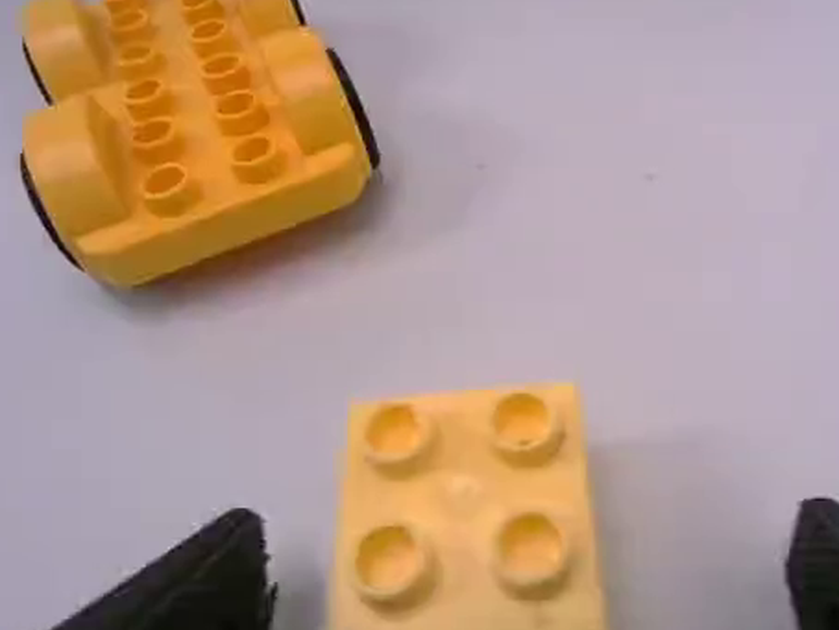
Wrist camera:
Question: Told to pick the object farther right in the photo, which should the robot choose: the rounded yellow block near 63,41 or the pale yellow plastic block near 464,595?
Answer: The pale yellow plastic block

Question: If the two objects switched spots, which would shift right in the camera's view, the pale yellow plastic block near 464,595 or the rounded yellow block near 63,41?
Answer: The rounded yellow block

